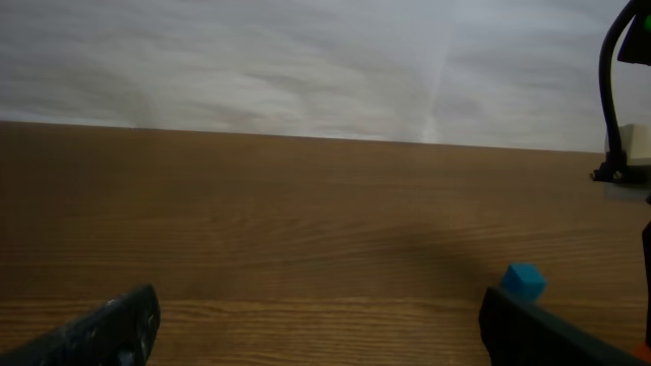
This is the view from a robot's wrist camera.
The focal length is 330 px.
(1) Compute the norm of the vector from the surface at (331, 25) to the blue cube located at (524, 280).
Solution: 0.458 m
(2) Distance of the table located at (254, 224) relative to the pale grey-white wall located at (254, 61)?
Solution: 0.309 m
(3) depth check: the surface at (392, 328) vs the table located at (254, 224), which is farther
Solution: the table located at (254, 224)
(4) In the actual world, the surface at (392, 328) is how far from the surface at (213, 114)?
Solution: 0.482 m
(5) Kindly provide the distance between the surface at (44, 346) and the surface at (489, 95).
Solution: 0.704 m
(6) How much deeper does the surface at (428, 35) sit in the image than the blue cube located at (524, 280)?
Solution: 0.240 m
(7) How far away from the viewer does the surface at (331, 25) sit?
Solution: 0.545 m
